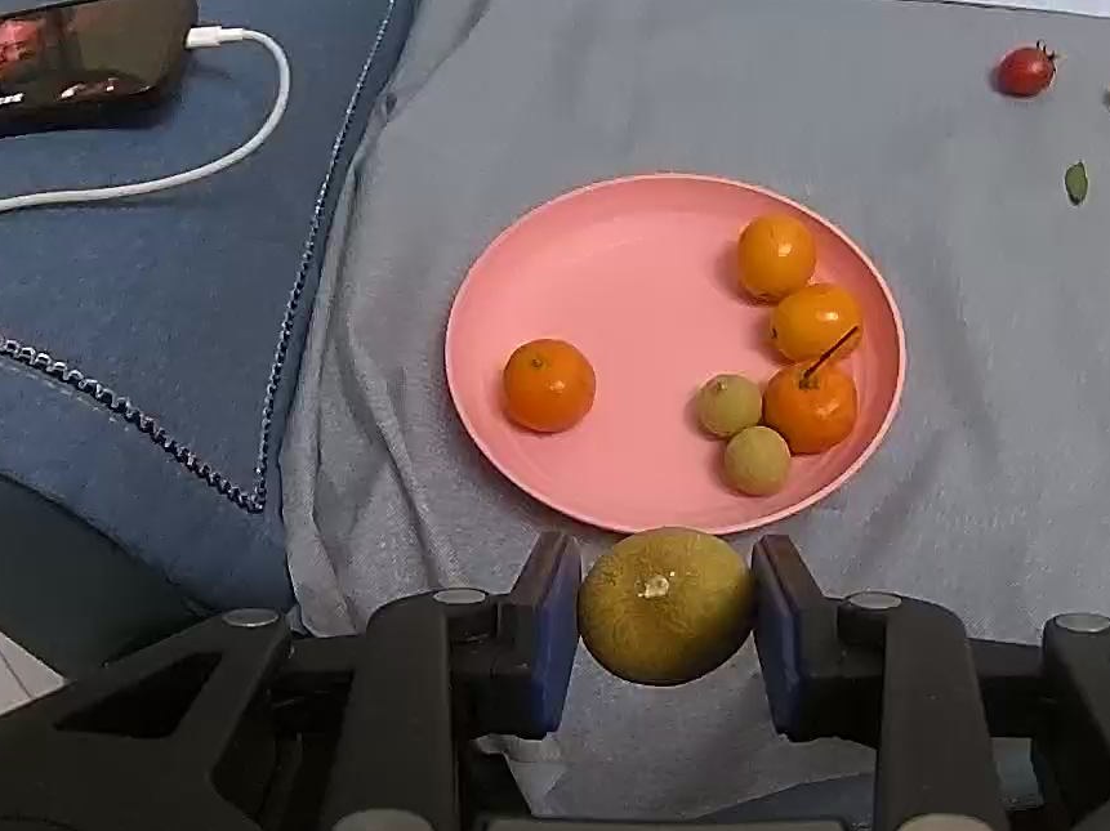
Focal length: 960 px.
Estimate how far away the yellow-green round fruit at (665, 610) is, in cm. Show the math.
Actual span: about 2.3 cm
Endpoints: (665, 528), (665, 684)
Span in pixels = 684 - 528 = 156 px
Distance from the camera = focal length * actual span / span in pixels = 960 * 2.3 / 156 = 14.2 cm
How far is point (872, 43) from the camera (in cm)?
59.6
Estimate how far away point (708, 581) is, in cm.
13.2
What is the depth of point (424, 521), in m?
0.356
